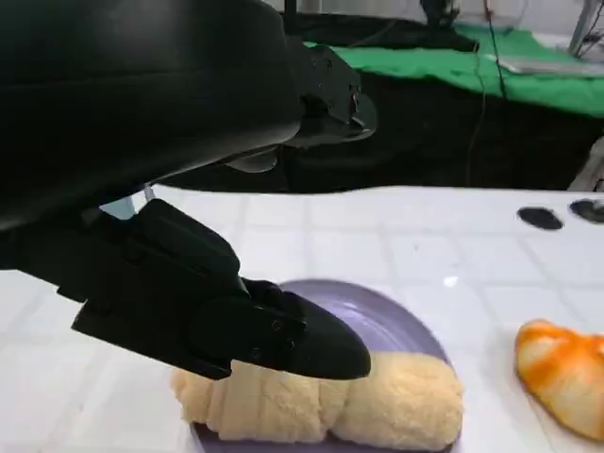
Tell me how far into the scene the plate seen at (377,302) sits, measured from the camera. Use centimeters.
33.5cm
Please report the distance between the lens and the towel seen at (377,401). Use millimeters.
232mm
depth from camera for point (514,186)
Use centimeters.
84.8cm
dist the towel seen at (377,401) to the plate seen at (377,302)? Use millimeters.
113mm
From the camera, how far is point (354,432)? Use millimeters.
236mm
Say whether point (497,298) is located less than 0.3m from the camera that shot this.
nope
